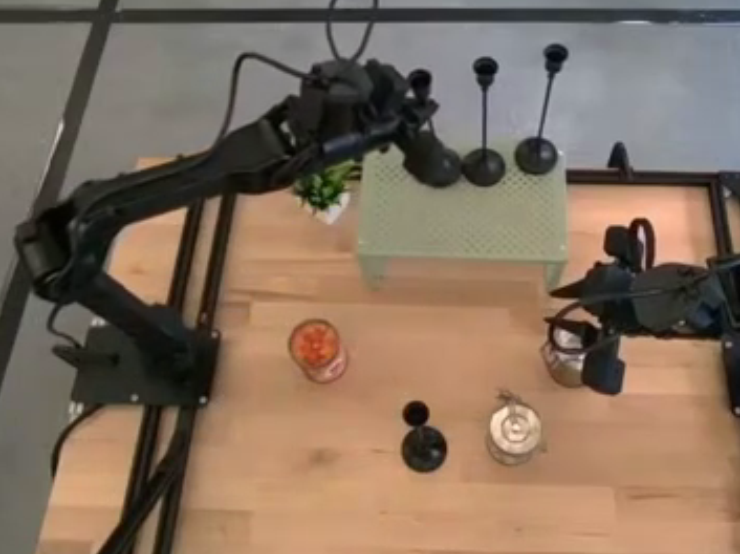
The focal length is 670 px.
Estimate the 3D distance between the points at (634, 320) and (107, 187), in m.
0.558
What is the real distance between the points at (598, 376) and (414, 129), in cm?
37.9
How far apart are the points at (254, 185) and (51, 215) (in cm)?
21.1
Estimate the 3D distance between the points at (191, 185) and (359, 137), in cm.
20.0
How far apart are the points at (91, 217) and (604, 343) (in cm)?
55.1
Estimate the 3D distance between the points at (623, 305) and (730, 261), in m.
0.113
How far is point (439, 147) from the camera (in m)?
0.805
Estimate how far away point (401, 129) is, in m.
0.834
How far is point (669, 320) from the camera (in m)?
0.613
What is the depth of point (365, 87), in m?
0.794
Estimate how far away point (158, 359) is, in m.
0.922
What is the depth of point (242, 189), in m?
0.744
